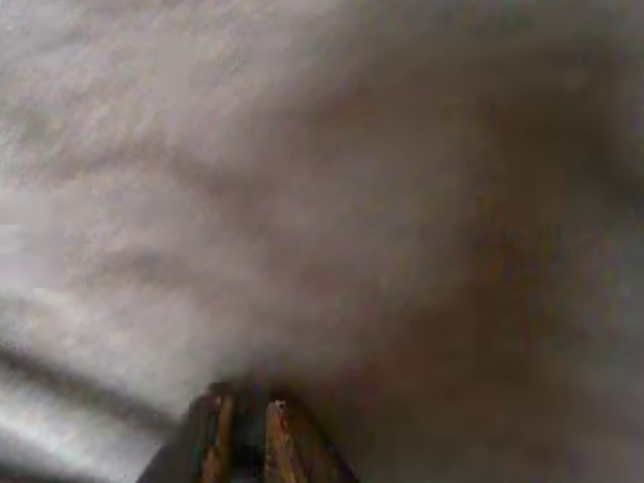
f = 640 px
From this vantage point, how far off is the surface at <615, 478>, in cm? 10 centimeters.
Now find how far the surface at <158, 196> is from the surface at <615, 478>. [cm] 8 centimeters.
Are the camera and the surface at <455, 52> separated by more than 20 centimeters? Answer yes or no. No.
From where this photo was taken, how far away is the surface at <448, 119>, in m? 0.09 meters.
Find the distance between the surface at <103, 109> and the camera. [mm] 96 millimeters.
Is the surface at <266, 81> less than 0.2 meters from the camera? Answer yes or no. Yes.
